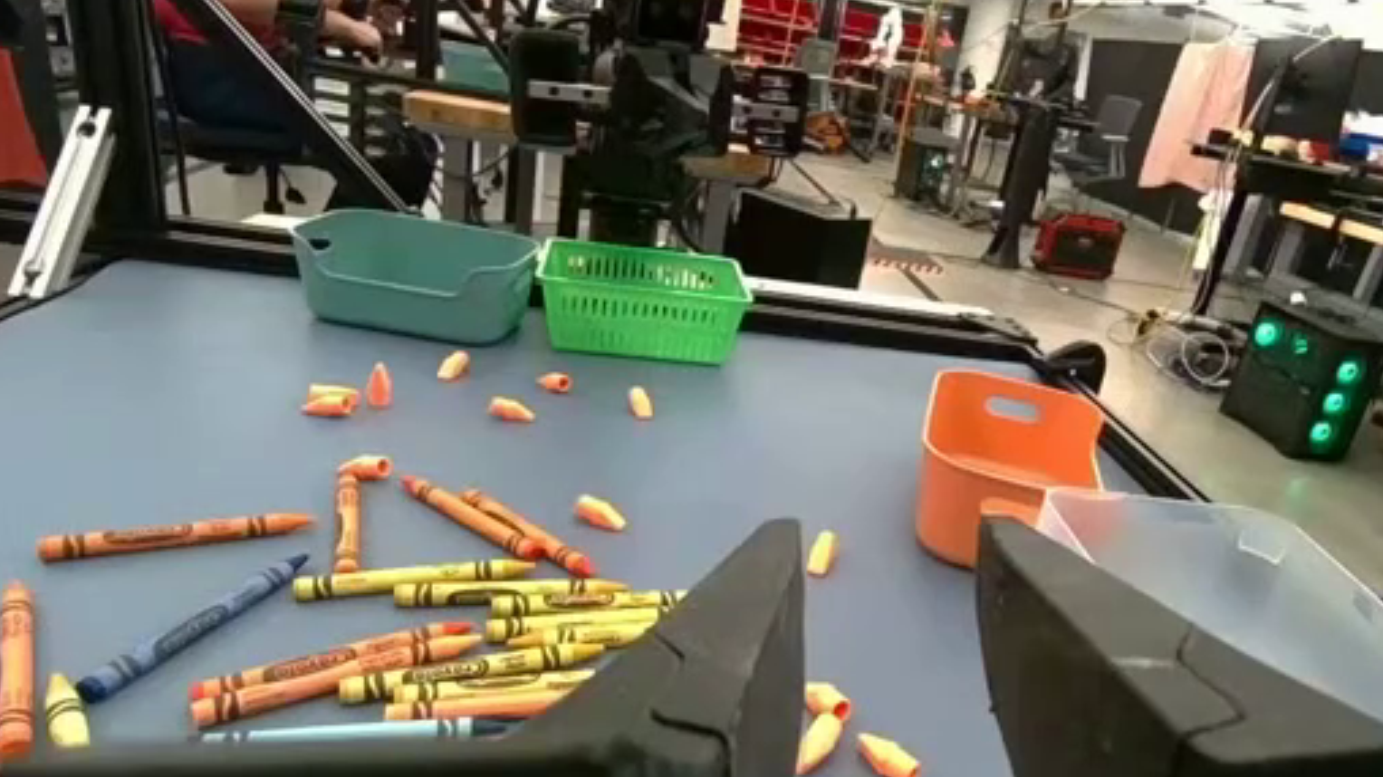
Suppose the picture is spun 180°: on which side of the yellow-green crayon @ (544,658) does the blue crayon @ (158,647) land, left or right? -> right
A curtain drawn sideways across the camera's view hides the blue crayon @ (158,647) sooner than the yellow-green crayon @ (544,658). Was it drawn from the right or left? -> left
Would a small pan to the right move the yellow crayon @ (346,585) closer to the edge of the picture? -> yes
